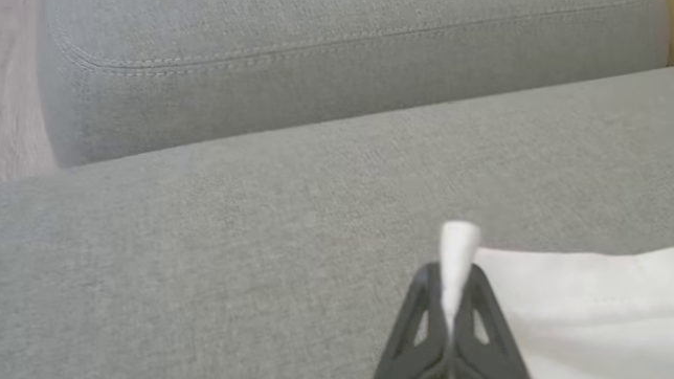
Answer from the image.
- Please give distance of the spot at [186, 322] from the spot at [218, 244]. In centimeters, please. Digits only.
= 3.6
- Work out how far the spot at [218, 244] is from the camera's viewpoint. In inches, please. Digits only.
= 8.5
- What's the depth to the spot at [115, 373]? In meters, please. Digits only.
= 0.179
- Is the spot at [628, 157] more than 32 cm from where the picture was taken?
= no
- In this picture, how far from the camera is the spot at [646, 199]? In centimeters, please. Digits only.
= 21.2
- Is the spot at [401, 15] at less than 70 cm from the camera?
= yes
